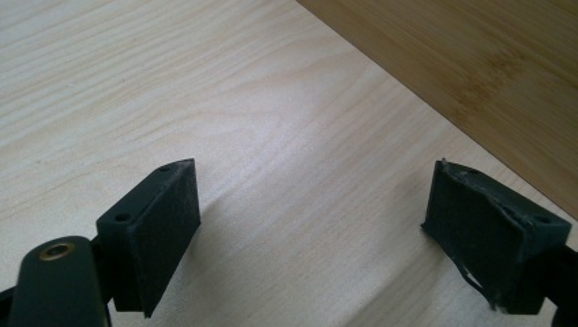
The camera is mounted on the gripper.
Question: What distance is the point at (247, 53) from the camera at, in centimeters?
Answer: around 14.1 centimeters

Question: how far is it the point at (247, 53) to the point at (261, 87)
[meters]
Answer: around 0.023 meters

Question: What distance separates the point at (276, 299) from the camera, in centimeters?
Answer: around 9.2 centimeters

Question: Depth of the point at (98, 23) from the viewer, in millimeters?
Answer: around 153 millimeters

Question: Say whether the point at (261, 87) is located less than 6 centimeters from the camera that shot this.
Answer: no

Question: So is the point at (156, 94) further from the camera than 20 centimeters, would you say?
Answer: no

